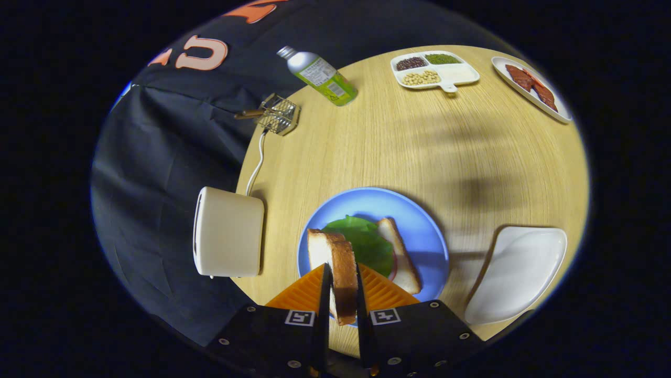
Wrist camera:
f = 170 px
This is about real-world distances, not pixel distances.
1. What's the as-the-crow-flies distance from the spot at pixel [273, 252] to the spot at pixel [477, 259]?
about 37.8 centimeters
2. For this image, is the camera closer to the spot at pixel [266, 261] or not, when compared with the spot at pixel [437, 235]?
no
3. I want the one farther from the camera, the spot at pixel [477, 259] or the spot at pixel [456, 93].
the spot at pixel [456, 93]
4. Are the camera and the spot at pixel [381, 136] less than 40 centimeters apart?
yes
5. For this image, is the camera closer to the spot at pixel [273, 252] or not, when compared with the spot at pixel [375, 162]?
no
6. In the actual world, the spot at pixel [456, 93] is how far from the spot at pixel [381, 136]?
about 16.1 centimeters
